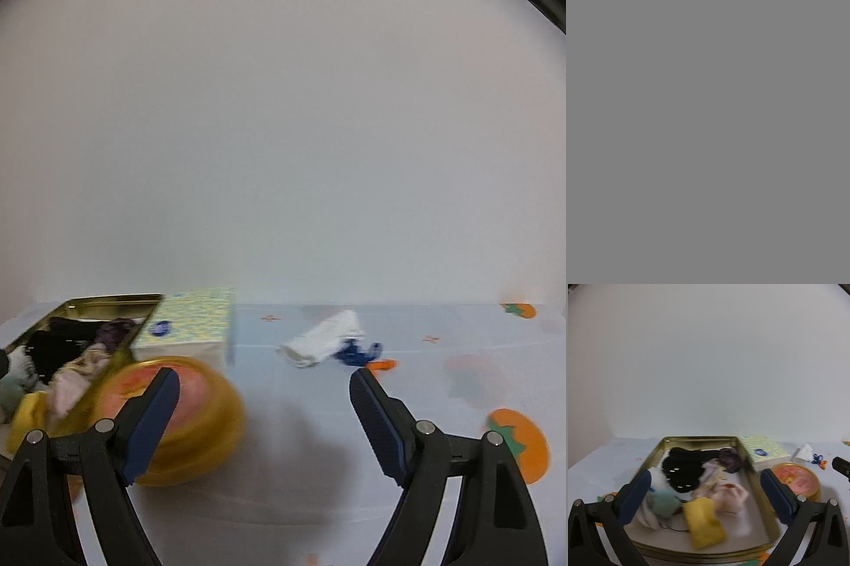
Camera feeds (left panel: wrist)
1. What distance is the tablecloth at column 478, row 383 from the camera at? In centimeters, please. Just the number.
21.4
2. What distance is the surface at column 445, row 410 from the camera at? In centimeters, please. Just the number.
19.3
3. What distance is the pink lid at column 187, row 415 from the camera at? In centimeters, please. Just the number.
14.6
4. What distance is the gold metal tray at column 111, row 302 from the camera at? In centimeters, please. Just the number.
34.2
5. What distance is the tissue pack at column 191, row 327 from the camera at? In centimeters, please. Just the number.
25.0
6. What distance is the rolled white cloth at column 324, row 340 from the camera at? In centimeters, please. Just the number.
27.5
